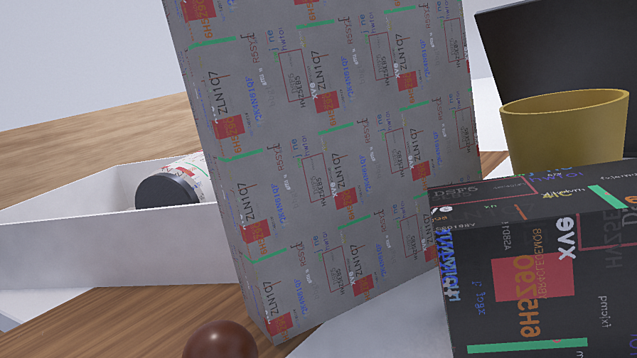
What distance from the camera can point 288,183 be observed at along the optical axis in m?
0.28

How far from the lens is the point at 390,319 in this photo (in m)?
0.30

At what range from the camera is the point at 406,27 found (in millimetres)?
308

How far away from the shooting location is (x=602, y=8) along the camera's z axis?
41.4 centimetres

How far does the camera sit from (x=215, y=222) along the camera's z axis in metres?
0.38

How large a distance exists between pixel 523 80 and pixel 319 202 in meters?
0.34

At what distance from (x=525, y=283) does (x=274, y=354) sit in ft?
0.52

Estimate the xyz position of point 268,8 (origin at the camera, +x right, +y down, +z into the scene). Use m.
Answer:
(-0.029, -0.099, 0.262)

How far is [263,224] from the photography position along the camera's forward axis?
0.28 meters

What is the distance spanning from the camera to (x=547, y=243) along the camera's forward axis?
0.21 metres

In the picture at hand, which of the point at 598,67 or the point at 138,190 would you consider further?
the point at 138,190

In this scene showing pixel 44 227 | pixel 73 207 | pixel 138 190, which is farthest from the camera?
pixel 73 207

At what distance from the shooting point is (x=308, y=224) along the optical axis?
0.962 ft

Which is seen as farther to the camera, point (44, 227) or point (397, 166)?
point (44, 227)

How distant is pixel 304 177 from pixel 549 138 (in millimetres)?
164

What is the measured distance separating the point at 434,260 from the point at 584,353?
13.7 cm

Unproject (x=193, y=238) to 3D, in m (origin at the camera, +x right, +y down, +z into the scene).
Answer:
(-0.109, 0.052, 0.397)

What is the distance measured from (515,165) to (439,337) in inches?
5.65

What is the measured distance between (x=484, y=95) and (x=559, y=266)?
103.0 centimetres

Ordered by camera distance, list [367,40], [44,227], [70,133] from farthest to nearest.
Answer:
[70,133] → [44,227] → [367,40]

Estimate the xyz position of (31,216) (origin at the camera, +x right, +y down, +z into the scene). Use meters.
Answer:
(-0.371, 0.048, 0.585)

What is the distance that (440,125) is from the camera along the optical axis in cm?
33.4

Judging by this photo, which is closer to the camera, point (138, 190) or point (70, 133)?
point (138, 190)
